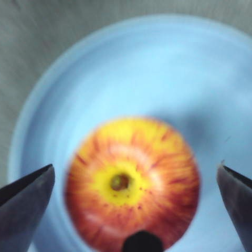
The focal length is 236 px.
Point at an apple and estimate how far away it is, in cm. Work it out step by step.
Pixel: (131, 188)
Edge pixels: (65, 184), (199, 184)
Apparent size = 199 − 65 = 134 px
Physical size ≈ 6.5 cm
Depth = focal length × physical size ÷ apparent size = 236 × 6.5 ÷ 134 = 11.4 cm
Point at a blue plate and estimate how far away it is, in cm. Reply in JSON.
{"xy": [197, 74], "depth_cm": 18.0}
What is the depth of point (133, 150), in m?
0.109
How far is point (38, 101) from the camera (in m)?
0.170
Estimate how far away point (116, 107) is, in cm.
18.2
